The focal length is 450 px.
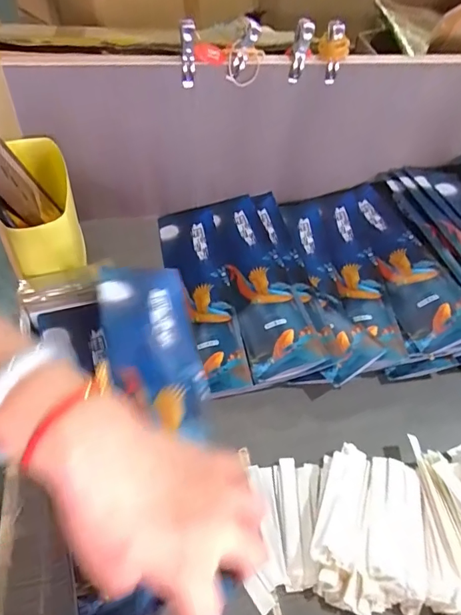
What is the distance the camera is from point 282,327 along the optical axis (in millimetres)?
468

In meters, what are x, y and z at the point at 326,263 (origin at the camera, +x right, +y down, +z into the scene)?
(0.118, -0.054, 0.552)

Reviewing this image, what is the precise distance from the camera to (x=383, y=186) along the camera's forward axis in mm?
622

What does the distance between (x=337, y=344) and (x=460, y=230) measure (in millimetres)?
225

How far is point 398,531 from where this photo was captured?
14.19 inches

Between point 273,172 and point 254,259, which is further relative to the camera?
point 273,172

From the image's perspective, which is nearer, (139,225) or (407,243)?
(407,243)

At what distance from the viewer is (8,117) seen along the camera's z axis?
2.181ft

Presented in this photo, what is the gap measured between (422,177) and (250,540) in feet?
1.716

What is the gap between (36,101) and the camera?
494mm

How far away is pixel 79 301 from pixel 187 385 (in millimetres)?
179

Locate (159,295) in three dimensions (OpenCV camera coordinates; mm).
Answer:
(-65, -11, 408)

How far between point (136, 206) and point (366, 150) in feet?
1.068

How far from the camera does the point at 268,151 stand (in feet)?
1.910

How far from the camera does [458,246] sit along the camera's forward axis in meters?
0.524

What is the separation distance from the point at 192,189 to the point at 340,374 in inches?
13.17

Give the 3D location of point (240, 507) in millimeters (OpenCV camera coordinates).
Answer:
(6, 115, 257)

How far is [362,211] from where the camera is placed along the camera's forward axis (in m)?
0.598

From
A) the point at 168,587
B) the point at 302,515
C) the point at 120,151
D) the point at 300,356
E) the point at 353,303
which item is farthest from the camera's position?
the point at 120,151

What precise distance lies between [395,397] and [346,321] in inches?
3.67

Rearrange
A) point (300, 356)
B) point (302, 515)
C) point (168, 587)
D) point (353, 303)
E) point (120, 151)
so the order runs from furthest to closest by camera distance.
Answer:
point (120, 151), point (353, 303), point (300, 356), point (302, 515), point (168, 587)

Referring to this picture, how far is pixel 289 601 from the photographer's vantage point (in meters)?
0.345

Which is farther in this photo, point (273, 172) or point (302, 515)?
point (273, 172)
